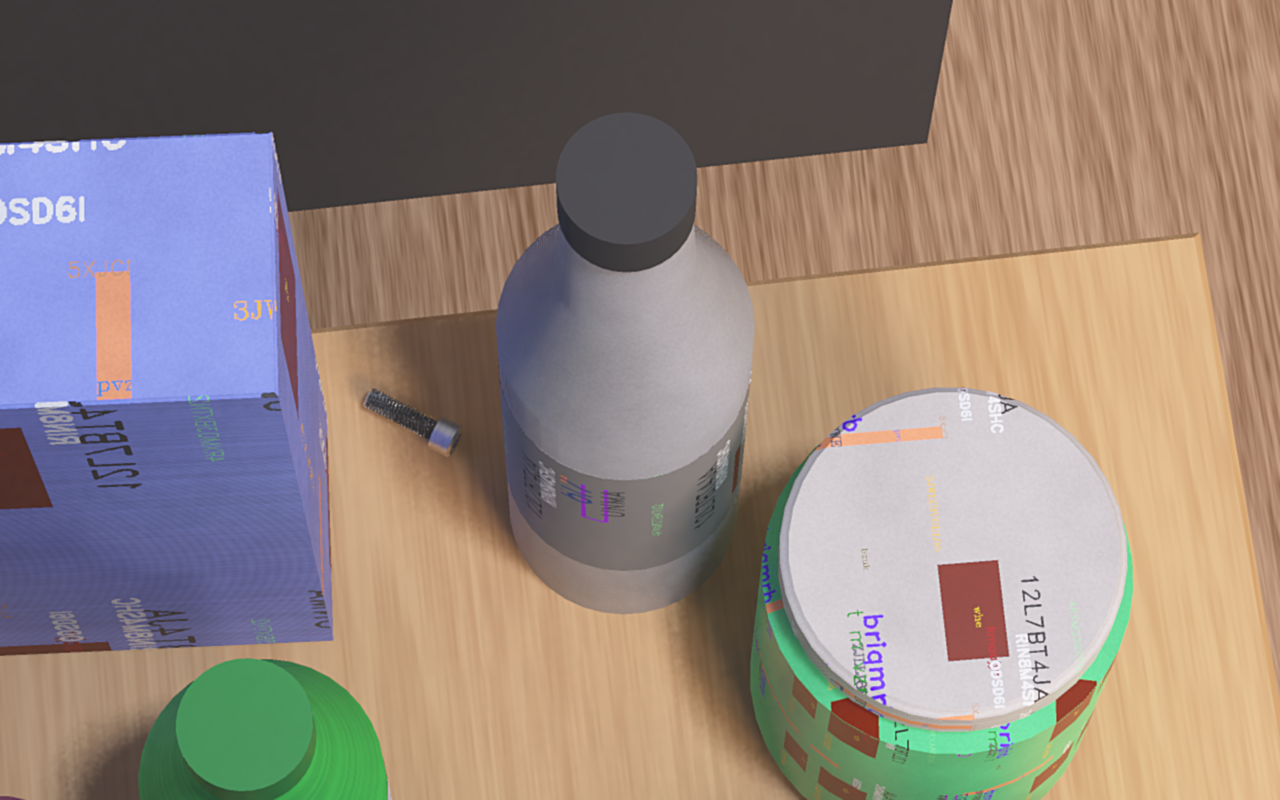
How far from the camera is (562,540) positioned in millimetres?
1082

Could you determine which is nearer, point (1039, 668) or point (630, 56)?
point (1039, 668)

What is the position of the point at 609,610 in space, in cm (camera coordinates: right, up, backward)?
(-0.8, -5.4, -112.8)

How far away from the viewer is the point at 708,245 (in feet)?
3.260

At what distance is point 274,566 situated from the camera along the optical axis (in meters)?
1.062

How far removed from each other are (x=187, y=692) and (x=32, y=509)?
77mm

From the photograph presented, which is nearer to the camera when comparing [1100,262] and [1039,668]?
[1039,668]

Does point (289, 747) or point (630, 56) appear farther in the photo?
point (630, 56)

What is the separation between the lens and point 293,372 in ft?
3.287

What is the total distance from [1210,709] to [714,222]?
75.0 cm

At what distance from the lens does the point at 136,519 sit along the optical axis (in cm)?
102.0

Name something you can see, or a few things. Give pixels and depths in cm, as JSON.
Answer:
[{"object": "jar", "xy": [938, 603], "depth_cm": 100.8}, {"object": "bolt", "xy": [417, 422], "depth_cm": 114.0}]

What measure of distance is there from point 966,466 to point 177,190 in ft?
0.650

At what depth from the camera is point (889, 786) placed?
3.459ft

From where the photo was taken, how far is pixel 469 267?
6.041ft

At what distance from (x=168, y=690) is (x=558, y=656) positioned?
0.101 m

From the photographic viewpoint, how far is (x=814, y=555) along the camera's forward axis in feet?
3.318

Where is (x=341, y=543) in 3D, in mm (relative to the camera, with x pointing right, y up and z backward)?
(-78, -37, -1136)
